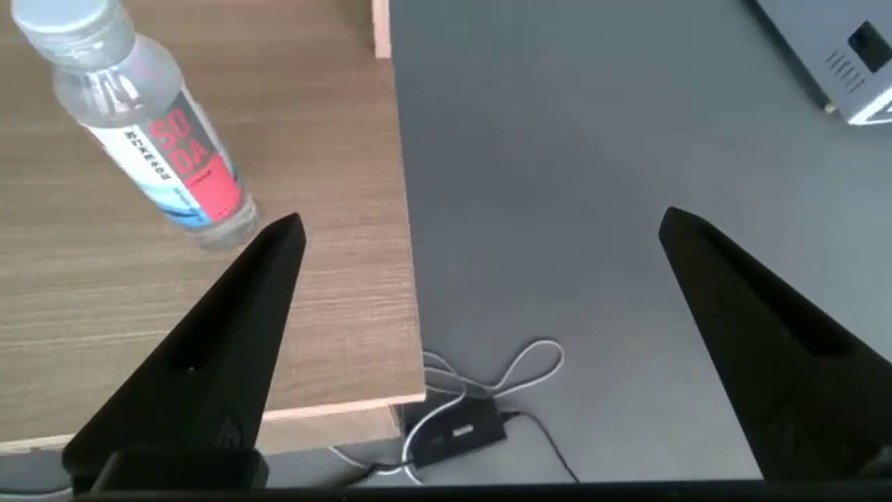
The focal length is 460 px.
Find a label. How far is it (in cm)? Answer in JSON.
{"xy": [169, 152], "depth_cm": 25.7}
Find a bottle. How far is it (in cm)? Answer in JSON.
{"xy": [119, 88], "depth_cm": 22.8}
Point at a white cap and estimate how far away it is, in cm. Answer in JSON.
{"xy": [75, 29], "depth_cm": 20.2}
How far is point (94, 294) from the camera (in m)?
0.332
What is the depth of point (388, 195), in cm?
38.7
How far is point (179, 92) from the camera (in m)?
0.246
